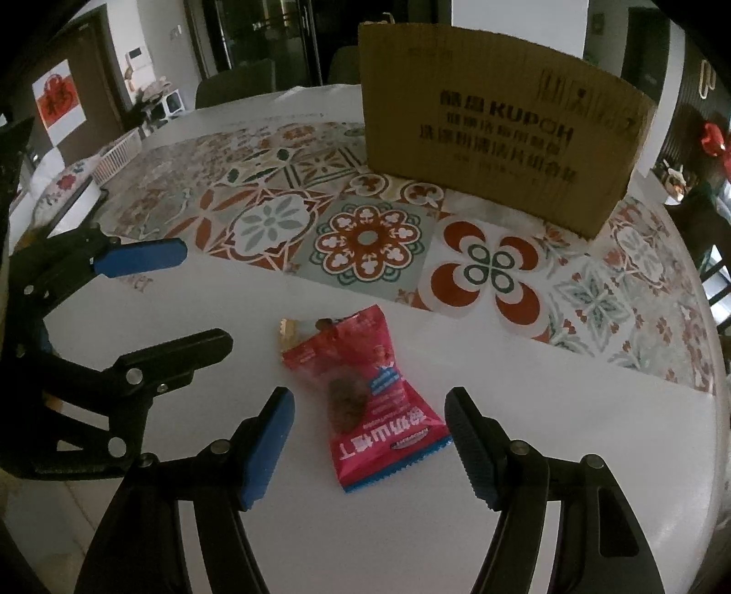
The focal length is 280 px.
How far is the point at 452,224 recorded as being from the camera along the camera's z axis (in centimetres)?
20.5

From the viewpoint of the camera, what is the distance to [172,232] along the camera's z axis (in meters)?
0.235

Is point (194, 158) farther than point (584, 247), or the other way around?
point (194, 158)

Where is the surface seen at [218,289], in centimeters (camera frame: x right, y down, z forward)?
(-11.2, -1.8, 18.6)

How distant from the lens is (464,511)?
0.345 feet

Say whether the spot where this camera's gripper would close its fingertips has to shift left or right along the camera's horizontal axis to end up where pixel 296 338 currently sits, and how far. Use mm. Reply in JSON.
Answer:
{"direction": "left", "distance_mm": 42}

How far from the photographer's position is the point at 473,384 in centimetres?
14.0

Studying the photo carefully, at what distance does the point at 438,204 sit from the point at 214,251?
194 millimetres

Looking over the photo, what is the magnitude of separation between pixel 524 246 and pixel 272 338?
0.627ft

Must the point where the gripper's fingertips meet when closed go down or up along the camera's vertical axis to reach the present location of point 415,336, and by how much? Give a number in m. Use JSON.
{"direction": "up", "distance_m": 0.024}

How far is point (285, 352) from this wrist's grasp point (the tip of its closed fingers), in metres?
0.050

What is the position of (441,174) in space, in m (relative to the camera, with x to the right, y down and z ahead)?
(0.062, -0.123, 0.219)

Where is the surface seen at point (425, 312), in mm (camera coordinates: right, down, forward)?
(32, -1, 165)

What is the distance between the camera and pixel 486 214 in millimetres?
211

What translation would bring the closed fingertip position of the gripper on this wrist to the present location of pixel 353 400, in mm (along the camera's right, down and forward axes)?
(-8, 1, -8)

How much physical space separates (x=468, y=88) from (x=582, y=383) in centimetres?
20.9

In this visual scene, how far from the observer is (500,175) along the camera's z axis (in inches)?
7.55

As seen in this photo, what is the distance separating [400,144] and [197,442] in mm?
266

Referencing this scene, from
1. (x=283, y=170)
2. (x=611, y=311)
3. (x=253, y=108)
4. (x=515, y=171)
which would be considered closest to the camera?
(x=611, y=311)

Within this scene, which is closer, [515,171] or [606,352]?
[606,352]

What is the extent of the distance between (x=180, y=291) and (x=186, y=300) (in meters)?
0.015

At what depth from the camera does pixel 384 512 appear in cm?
10.9

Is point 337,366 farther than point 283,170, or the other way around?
point 283,170

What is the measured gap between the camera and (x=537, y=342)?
149 mm

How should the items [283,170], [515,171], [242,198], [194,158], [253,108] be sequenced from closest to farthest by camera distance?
[515,171] → [242,198] → [283,170] → [194,158] → [253,108]

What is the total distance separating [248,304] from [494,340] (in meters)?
0.157

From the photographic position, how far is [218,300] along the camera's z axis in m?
0.180
